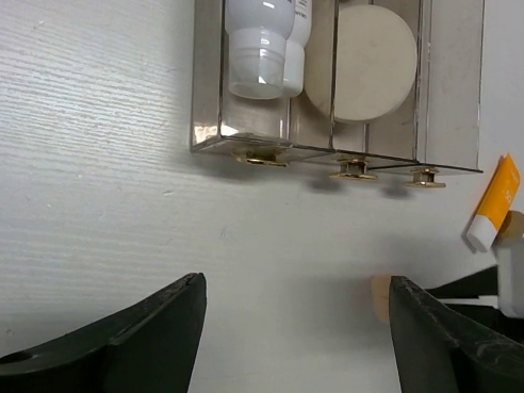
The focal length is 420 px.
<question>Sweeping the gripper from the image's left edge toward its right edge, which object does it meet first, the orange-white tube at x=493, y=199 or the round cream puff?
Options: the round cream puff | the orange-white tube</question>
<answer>the round cream puff</answer>
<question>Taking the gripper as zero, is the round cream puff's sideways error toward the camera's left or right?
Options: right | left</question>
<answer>right</answer>
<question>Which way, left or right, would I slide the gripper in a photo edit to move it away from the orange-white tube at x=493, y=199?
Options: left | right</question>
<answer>left</answer>
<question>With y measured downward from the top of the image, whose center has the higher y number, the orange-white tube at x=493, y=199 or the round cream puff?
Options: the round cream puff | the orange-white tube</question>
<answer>the orange-white tube</answer>
